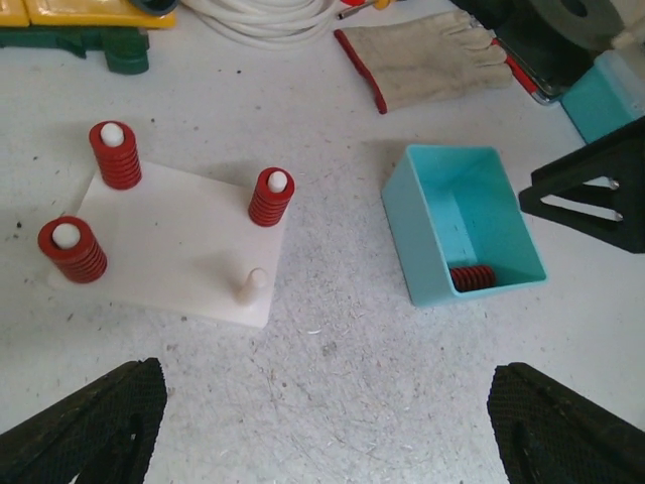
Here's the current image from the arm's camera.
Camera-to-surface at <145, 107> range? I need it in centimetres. 36.5 cm.
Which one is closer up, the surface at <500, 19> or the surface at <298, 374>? The surface at <298, 374>.
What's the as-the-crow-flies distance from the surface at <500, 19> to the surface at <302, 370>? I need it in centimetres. 59.2 cm.
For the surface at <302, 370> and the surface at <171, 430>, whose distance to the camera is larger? The surface at <302, 370>.
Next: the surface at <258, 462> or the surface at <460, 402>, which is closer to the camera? The surface at <258, 462>.
